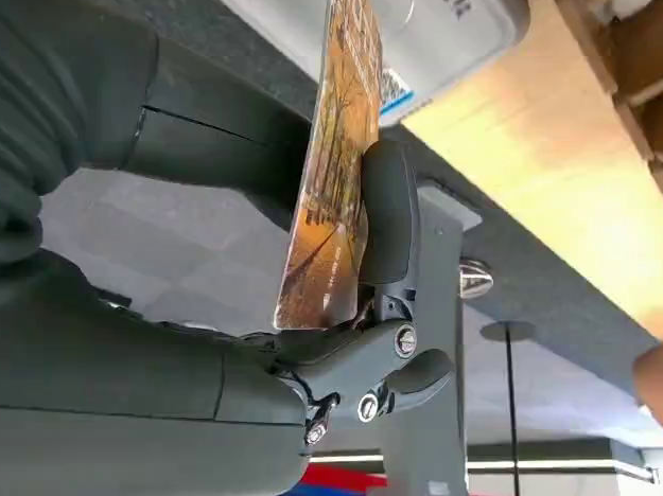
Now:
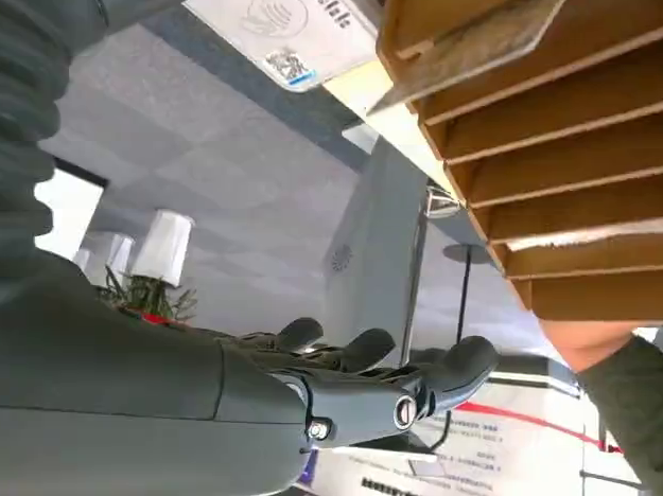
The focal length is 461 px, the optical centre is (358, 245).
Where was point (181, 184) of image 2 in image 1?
[204, 294]
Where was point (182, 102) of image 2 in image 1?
[203, 211]
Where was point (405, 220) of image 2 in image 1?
[444, 302]
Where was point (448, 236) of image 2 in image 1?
[485, 315]
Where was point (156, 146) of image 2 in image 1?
[178, 259]
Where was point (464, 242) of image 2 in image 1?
[501, 319]
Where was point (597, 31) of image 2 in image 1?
out of view
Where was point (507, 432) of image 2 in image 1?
out of view
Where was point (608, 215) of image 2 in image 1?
out of view
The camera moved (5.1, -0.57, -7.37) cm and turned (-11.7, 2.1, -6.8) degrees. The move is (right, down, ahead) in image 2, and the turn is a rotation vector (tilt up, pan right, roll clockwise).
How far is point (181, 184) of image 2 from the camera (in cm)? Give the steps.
Same point in image 1: (204, 294)
Lens distortion: small
Without the rotation = (204, 294) rotated by (11.7, -2.1, 6.8) degrees = (185, 180)
Parallax in x = 185 − 181 = 4 px, too small to triangulate
Estimated depth ≈ 246.8 cm
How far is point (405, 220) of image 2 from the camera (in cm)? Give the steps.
Same point in image 1: (444, 302)
Lens distortion: small
Without the rotation = (444, 302) rotated by (11.7, -2.1, 6.8) degrees = (424, 216)
Parallax in x = 424 − 405 = 19 px
Pixels from centre = 424 − 358 = 66 px
Depth = (focal length × move right − pixels from centre × move ahead) / parallax = (461 × 5.1 − 66 × (-7.37)) / 19 = (2351.1 − (-486.42)) / 19 = 2837.52 / 19 = 149.3 cm
